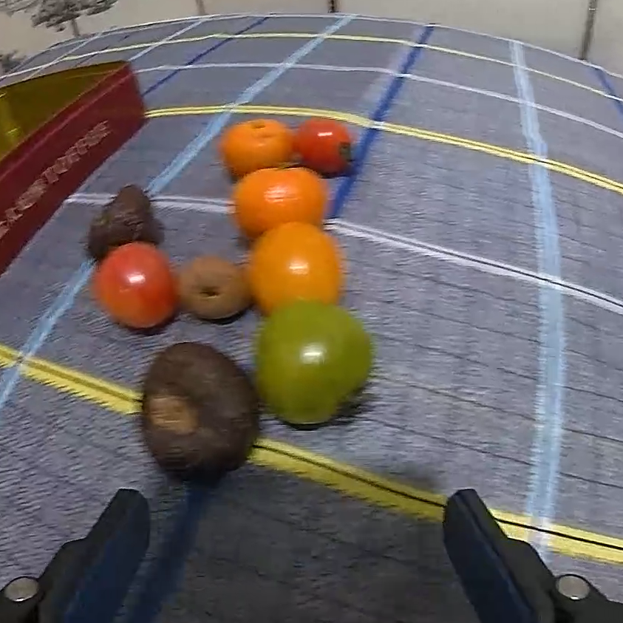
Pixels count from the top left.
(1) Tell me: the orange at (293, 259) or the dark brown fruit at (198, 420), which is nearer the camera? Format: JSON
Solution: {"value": "dark brown fruit"}
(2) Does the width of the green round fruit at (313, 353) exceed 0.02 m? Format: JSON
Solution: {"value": true}
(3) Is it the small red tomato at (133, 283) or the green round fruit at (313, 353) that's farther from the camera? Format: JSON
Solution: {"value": "small red tomato"}
